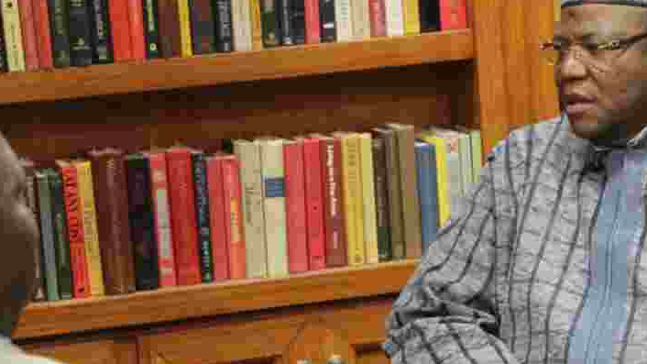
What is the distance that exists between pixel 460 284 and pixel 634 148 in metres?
0.35

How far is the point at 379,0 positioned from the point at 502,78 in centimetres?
29

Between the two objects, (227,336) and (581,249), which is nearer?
(581,249)

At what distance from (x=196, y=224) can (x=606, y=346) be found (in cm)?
95

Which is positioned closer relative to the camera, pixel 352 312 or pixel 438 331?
pixel 438 331

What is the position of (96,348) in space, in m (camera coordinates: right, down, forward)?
(-0.44, 0.32, 2.88)

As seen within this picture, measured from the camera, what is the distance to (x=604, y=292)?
228cm

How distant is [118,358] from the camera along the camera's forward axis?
2890 millimetres

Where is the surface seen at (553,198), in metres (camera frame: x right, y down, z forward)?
(0.37, 0.03, 2.39)

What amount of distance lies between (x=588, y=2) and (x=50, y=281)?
3.84 ft

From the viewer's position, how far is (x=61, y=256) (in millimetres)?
2856

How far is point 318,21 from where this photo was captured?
291 centimetres

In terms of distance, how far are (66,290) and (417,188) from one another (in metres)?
0.72

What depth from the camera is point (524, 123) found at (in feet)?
9.86

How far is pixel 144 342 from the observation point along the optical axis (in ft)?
9.46

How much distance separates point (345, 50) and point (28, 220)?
175cm

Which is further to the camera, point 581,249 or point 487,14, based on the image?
point 487,14

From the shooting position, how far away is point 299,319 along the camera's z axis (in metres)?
2.93

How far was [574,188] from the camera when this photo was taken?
2.39m

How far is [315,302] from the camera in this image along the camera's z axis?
293 cm

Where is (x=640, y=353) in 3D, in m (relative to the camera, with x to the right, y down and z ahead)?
(0.47, 0.26, 2.21)
